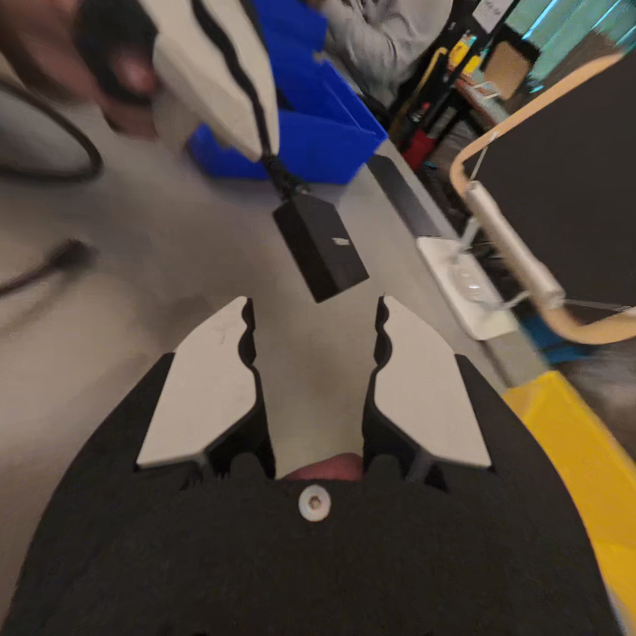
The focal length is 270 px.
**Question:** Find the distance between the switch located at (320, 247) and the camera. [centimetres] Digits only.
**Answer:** 12.9

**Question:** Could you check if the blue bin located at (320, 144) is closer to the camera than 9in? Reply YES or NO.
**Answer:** NO

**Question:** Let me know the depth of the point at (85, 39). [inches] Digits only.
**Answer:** 4.8

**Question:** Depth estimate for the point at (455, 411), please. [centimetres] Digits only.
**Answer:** 7.1

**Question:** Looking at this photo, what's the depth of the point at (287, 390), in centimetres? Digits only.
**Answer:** 25.8

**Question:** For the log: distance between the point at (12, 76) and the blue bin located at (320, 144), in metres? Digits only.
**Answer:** 0.303

